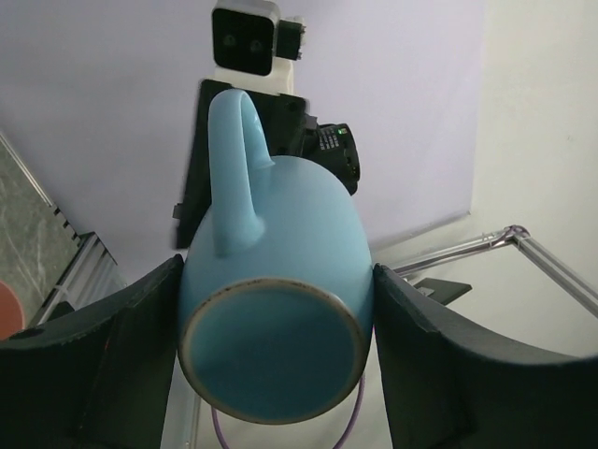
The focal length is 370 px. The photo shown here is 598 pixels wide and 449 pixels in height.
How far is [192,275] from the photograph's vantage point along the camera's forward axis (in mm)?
114

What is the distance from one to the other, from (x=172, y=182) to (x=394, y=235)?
55.6 centimetres

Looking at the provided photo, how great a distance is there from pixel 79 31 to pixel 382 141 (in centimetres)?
58.3

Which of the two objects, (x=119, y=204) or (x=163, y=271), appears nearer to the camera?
(x=163, y=271)

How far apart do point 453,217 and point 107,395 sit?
0.993 metres

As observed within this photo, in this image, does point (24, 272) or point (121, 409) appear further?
point (24, 272)

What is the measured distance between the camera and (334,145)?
0.318m

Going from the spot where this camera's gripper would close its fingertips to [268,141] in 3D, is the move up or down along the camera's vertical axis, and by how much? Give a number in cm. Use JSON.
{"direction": "up", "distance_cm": 7.1}

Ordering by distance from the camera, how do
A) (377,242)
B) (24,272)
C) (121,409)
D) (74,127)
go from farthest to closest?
(377,242) → (74,127) → (24,272) → (121,409)

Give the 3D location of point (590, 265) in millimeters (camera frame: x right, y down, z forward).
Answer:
(933, 122, 1154)

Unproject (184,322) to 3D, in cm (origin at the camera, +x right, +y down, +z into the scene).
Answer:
(-3.3, 2.8, 10.7)

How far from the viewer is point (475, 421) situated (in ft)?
0.209

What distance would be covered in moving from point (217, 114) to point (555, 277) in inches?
34.33

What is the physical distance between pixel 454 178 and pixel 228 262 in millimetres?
889

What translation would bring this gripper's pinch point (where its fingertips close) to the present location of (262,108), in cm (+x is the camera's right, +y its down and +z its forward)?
(-1.7, -9.5, 8.8)

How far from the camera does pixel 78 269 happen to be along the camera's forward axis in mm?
672

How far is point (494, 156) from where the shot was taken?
0.883 metres

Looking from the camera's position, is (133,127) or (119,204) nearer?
(133,127)

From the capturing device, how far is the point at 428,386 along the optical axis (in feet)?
0.273

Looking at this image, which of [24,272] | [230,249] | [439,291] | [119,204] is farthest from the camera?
[439,291]

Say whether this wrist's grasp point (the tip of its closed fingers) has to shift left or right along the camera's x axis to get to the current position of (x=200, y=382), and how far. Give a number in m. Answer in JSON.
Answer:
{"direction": "left", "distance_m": 0.024}

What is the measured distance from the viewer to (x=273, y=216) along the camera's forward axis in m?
0.120

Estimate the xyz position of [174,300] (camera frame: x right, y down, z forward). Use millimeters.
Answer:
(-41, 24, 121)

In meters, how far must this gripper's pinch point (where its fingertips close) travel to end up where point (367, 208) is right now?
0.747

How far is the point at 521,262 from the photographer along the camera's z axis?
3.507 ft

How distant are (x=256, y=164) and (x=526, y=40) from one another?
0.845 metres

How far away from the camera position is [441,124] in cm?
79.7
